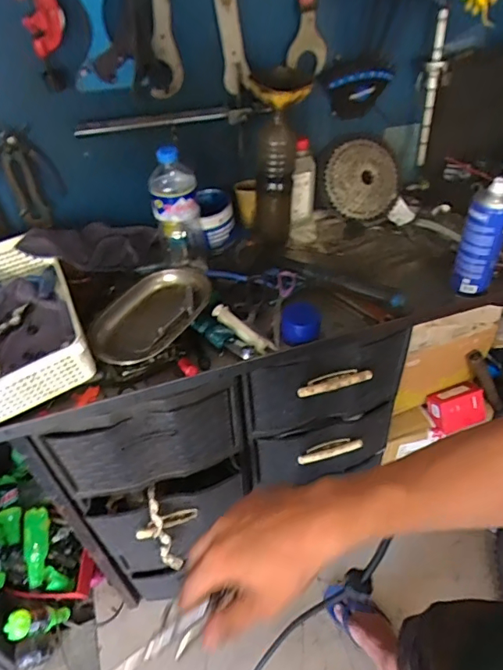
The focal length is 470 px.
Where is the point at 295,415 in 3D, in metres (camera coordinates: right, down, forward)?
(0.085, 0.155, 0.916)

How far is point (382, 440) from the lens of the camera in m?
1.079

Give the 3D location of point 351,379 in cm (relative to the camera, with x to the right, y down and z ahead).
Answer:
(18.2, 8.0, 86.1)

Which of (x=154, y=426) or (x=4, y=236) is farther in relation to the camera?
(x=4, y=236)

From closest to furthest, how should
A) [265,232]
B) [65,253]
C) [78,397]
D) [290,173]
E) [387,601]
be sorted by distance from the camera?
[78,397], [65,253], [290,173], [265,232], [387,601]

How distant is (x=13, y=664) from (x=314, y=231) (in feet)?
4.118

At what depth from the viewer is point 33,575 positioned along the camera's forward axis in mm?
1175

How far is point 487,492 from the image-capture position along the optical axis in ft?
1.224

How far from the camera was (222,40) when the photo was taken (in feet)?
2.648

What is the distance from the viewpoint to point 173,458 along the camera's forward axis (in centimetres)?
85.9

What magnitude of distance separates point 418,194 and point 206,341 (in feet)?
2.136

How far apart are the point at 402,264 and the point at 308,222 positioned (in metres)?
0.248

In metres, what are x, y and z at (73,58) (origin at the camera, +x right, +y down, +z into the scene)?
(-0.278, -0.433, 0.742)

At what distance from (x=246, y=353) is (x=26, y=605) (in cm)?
93.5

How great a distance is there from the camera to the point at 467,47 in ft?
3.302

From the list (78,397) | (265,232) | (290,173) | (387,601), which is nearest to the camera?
(78,397)

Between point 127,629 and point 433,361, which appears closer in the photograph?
point 433,361

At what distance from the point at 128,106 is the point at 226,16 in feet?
0.716

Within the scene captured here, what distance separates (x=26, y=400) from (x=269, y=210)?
0.585 meters

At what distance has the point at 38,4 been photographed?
0.682 m

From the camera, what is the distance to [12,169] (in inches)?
32.50

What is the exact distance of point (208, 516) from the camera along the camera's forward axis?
1.008 m

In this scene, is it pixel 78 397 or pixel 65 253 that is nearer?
pixel 78 397
